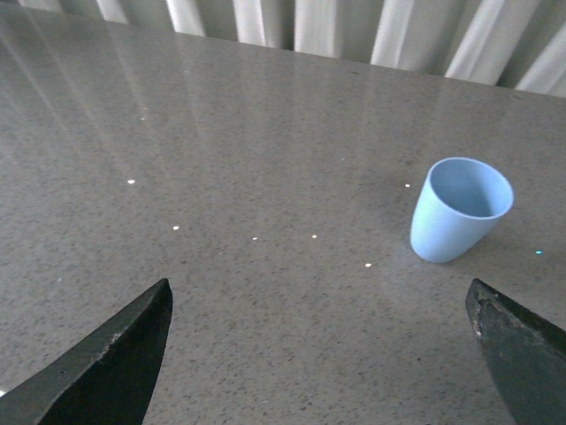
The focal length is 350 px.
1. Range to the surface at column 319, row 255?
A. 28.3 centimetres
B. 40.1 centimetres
B.
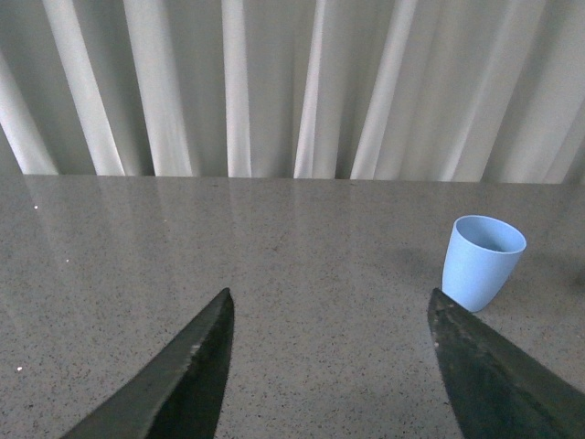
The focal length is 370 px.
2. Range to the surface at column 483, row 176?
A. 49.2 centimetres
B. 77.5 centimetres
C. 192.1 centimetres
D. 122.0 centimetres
B.
